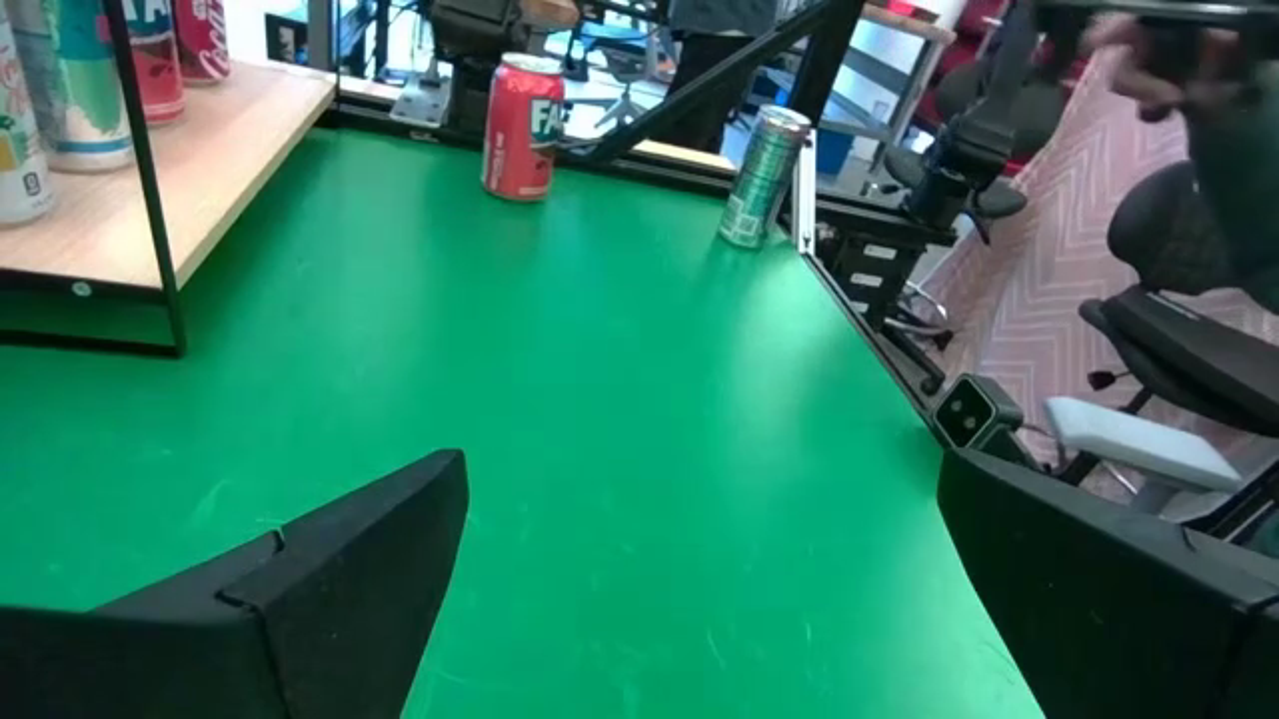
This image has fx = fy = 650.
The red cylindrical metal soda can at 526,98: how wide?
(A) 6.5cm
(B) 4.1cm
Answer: A
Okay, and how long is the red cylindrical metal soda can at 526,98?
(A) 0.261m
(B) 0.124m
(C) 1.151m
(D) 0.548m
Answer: B
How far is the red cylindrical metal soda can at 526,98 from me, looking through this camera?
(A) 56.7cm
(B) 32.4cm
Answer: A
